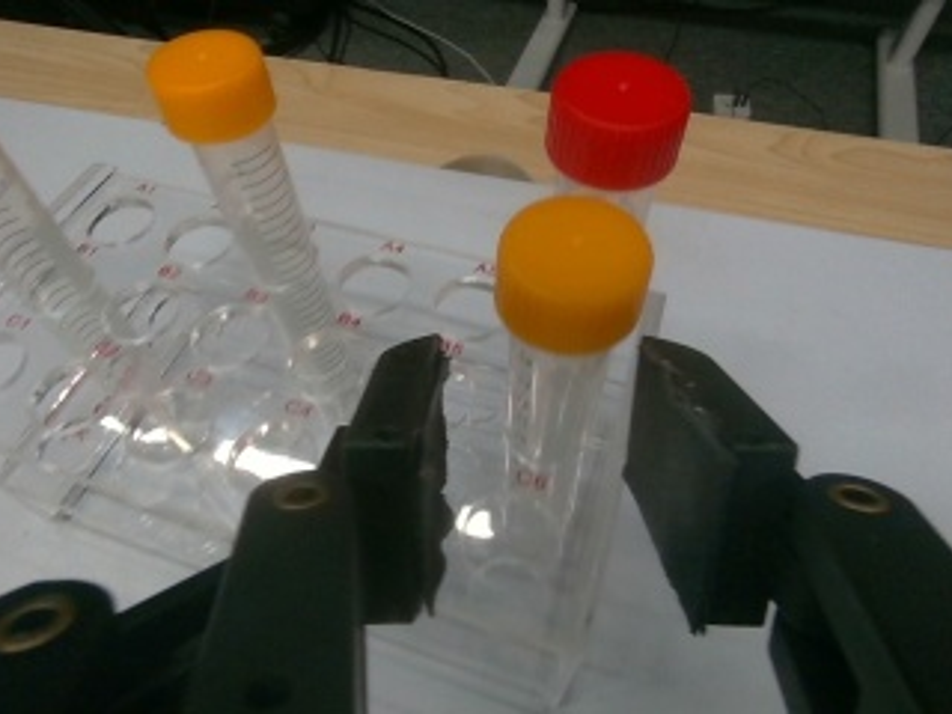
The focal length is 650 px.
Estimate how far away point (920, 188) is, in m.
0.30
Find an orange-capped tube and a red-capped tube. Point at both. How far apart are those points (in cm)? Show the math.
Orange-capped tube: pixel (569, 319), depth ~ 8.7 cm
Red-capped tube: pixel (620, 123), depth ~ 9.0 cm
Difference across the image ~ 2.9 cm
Depth difference = 9.0 - 8.7 = 0.3 cm
Total distance = sqrt(difference across the image**2 + depth difference**2) = sqrt(2.9**2 + 0.3**2) = 2.9 cm
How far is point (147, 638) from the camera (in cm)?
6.2
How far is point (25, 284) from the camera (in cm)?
14.1
